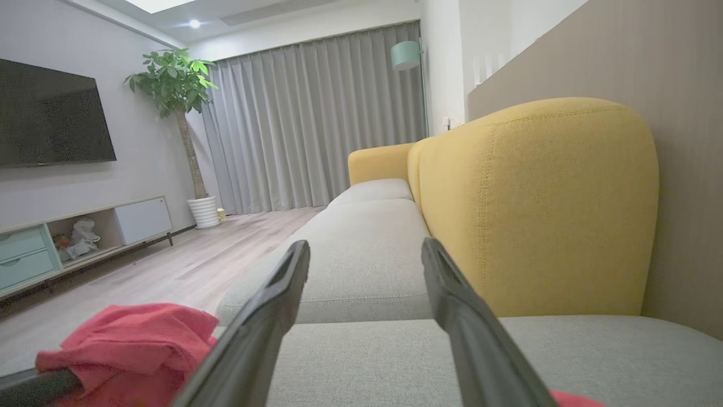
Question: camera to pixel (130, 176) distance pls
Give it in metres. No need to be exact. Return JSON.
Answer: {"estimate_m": 2.6}

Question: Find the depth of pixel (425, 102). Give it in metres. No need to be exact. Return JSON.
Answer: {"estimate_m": 3.4}

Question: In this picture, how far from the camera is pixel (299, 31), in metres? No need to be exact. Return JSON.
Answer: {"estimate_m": 3.4}

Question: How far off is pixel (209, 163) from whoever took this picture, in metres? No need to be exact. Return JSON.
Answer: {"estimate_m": 3.8}

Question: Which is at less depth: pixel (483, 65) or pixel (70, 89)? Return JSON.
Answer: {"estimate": "pixel (483, 65)"}

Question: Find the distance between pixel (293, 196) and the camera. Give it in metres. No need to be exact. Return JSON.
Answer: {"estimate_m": 4.0}

